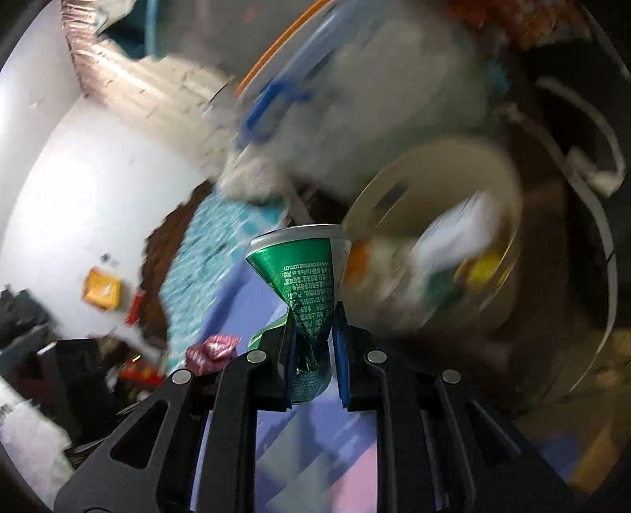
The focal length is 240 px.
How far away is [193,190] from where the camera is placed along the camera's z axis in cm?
225.9

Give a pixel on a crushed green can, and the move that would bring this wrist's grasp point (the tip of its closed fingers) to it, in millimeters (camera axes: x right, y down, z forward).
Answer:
(306, 276), offset (-5, -27, -31)

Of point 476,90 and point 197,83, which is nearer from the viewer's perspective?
point 476,90

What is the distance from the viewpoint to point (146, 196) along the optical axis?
2.008 meters

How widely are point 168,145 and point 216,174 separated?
2.174 ft

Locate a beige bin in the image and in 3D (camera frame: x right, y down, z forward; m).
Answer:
[509, 186], at (0.153, -0.053, 0.140)

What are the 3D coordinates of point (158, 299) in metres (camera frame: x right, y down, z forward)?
(-1.546, 0.453, 2.021)

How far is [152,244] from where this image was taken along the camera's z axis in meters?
2.019

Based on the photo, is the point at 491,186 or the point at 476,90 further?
the point at 476,90

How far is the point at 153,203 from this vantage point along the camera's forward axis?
6.726 feet

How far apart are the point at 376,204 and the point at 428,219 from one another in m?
0.078

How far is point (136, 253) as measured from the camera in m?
1.957

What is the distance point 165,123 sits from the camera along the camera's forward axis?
165.8 centimetres

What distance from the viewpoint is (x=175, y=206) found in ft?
7.125

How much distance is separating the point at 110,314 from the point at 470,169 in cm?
282.3

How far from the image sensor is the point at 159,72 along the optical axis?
3.348 feet

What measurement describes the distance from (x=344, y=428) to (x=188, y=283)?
184.5cm

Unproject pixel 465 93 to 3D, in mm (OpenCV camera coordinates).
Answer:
(182, -193, 203)

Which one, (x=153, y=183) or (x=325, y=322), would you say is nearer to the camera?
(x=325, y=322)
